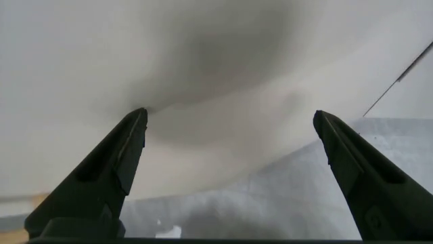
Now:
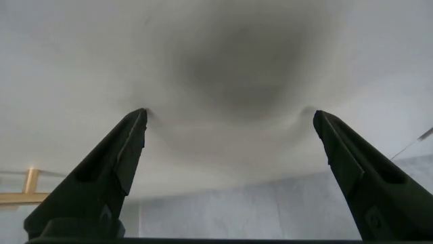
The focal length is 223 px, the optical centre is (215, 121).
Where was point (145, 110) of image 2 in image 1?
on the gripper
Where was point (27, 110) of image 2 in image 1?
out of view
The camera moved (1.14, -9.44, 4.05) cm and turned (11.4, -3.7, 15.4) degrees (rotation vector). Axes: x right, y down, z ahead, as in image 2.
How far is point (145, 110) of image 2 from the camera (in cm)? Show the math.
In image 1: it moves with the camera, so can't triangulate
Depth ≈ 16.8 cm
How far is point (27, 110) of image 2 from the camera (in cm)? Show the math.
In image 1: out of view, so can't triangulate
Depth ≈ 15.4 cm
